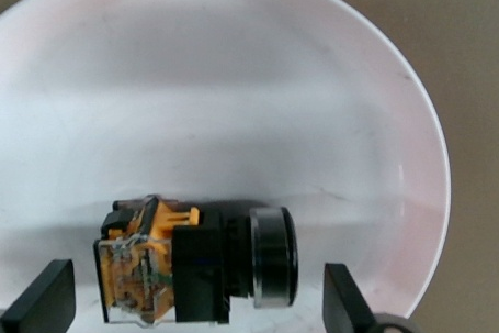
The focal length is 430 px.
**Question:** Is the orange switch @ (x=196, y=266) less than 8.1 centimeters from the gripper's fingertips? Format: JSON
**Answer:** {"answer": true}

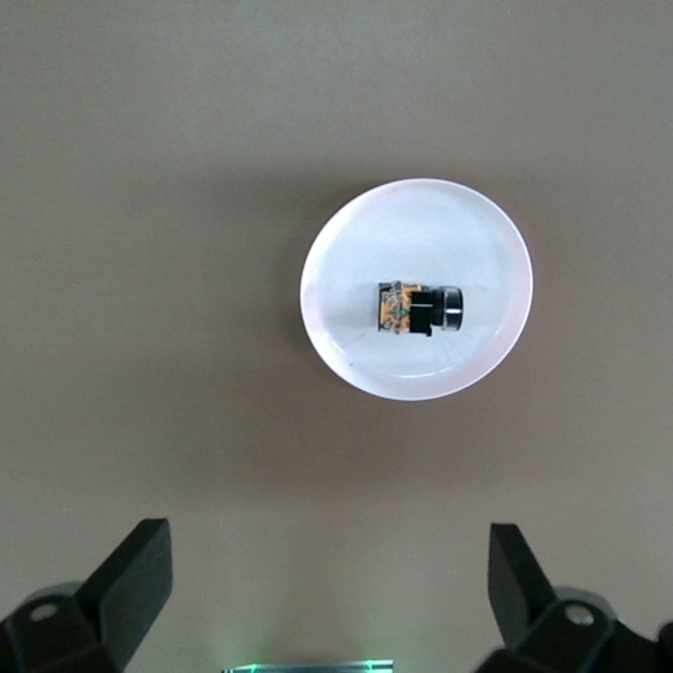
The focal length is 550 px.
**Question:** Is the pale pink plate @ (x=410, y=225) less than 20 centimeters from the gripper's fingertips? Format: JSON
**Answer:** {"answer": false}

